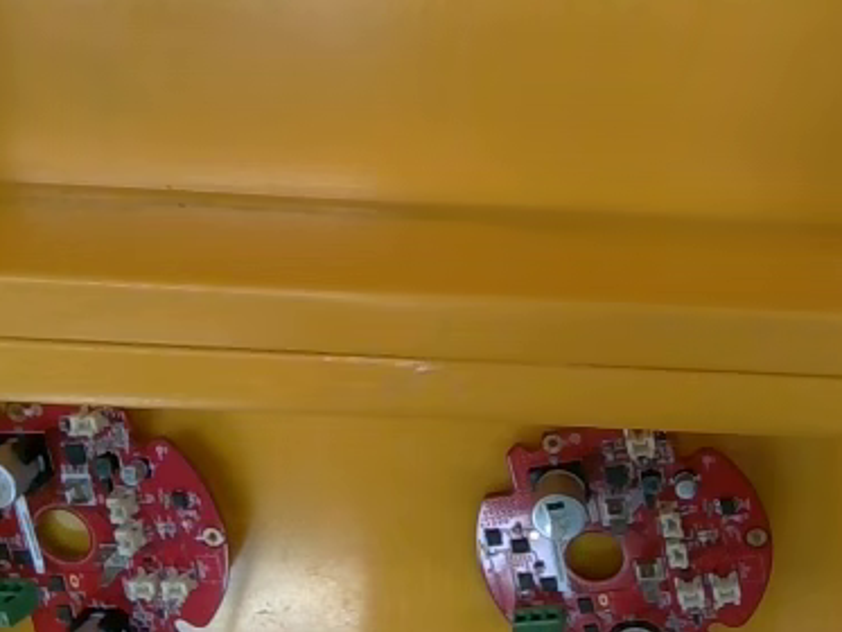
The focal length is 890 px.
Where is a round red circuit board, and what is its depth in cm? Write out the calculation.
Position in the image: (621, 558)
Opposite edges: (479, 549), (770, 549)
Span in pixels = 770 - 479 = 291 px
True span: about 9.1 cm
Distance = focal length * true span / span in pixels = 890 * 9.1 / 291 = 27.8 cm
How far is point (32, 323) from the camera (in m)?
0.197
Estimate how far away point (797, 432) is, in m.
0.206
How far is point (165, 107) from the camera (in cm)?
24.3
